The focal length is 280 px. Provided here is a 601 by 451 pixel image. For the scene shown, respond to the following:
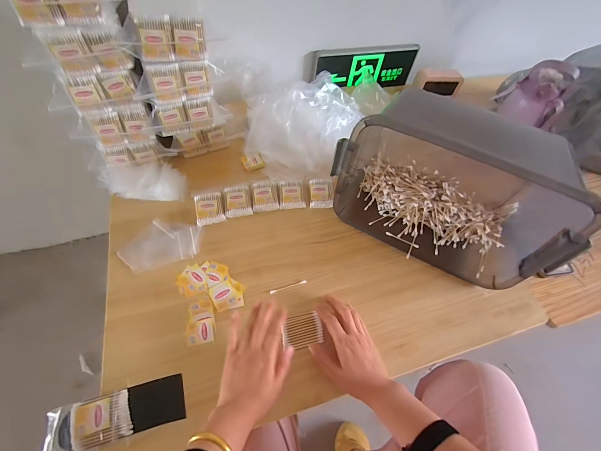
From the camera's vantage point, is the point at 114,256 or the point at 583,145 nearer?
the point at 114,256

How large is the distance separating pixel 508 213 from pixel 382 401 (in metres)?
0.480

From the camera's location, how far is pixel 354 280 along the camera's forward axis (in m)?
0.567

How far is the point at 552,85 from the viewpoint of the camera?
691 millimetres

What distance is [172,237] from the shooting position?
0.577m

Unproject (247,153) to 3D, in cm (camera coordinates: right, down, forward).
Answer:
(-12.6, -17.1, 67.4)

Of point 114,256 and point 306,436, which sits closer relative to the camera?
point 114,256

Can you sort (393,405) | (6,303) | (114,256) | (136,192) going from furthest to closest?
(6,303) > (136,192) > (114,256) > (393,405)

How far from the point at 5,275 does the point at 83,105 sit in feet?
2.886

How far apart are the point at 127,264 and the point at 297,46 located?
0.852 m

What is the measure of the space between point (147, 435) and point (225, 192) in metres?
0.441

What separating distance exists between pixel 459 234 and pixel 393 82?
24.58 inches

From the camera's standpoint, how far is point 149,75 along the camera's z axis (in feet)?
1.726

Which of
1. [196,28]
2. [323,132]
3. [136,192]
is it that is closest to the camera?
[196,28]

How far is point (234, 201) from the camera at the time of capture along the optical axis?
2.034 ft

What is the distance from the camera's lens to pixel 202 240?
1.897ft

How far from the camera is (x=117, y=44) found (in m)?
0.473

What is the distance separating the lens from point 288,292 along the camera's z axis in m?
0.534

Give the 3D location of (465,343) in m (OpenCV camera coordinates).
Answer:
(0.305, 0.218, 0.526)

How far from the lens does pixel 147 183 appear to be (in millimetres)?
622

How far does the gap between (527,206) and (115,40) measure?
822 mm

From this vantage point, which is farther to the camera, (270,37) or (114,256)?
(270,37)

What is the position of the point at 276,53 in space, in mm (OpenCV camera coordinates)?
(-81, -582, 964)
